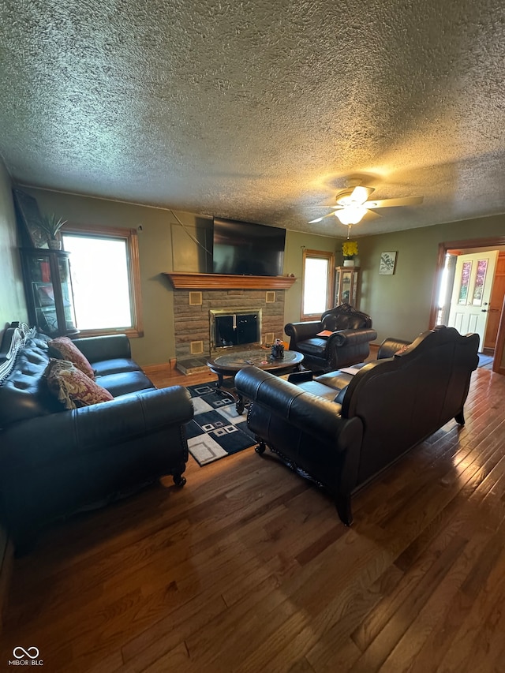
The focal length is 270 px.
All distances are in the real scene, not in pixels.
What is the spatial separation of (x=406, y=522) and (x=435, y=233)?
5034 mm

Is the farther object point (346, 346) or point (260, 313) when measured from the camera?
point (260, 313)

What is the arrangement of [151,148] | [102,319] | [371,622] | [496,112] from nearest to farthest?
[371,622], [496,112], [151,148], [102,319]

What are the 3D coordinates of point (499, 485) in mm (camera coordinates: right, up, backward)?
(1729, -1042, -1880)

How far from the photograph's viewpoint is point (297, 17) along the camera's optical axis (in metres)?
1.11

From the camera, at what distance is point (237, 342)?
5020 mm

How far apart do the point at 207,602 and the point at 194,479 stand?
78 cm

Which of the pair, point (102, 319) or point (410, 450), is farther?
point (102, 319)

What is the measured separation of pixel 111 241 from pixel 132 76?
8.89ft

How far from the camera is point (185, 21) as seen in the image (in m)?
1.13

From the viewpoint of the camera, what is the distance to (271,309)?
5473mm

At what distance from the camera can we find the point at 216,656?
1.02m

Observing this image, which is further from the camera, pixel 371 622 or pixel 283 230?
pixel 283 230

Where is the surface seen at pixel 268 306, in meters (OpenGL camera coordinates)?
(0.33, 0.61, -5.43)

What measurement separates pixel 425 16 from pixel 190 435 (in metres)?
2.87

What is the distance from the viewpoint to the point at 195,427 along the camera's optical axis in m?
2.59

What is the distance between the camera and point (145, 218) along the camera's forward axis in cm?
393

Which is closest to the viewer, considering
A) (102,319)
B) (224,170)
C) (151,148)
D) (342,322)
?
(151,148)

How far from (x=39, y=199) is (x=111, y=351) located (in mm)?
2036

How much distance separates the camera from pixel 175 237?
4207 millimetres

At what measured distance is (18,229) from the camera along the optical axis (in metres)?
3.02

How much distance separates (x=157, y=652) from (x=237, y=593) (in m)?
0.36

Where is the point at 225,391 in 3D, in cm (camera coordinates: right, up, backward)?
(-33, -66, -321)
